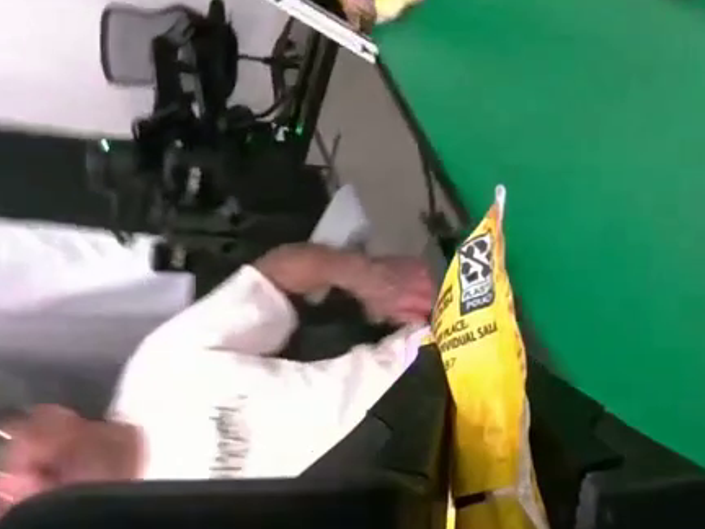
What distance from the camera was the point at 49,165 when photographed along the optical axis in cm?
197.8

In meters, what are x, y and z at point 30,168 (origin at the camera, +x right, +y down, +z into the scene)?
(-1.077, -0.321, 1.961)

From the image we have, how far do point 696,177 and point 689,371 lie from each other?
0.105 meters

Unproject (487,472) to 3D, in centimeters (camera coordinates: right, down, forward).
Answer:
(1.9, 2.9, 7.0)

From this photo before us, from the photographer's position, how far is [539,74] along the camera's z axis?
1.215 ft

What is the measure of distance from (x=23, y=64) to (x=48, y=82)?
7.4 centimetres

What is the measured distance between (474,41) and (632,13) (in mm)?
164

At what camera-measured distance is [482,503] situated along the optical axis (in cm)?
6.8

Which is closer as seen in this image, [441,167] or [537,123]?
[537,123]

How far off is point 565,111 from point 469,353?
1.039 ft

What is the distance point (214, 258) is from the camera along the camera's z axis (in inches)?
28.43

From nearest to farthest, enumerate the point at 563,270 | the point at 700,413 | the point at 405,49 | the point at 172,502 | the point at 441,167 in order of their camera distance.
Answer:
the point at 172,502, the point at 700,413, the point at 563,270, the point at 441,167, the point at 405,49

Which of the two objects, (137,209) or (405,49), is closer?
(405,49)

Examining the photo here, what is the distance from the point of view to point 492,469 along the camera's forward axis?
70 mm

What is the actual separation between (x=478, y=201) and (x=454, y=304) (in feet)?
1.204

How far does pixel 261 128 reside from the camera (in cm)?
81.7

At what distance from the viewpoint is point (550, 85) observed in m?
0.358

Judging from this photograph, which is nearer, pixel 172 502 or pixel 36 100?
pixel 172 502

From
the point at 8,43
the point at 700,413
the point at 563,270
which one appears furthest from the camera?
the point at 8,43

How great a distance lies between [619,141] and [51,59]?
191.6 cm

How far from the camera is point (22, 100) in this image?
1.878 metres

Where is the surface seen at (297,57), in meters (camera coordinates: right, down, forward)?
(-0.074, -0.294, 0.778)

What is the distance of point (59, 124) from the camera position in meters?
1.951
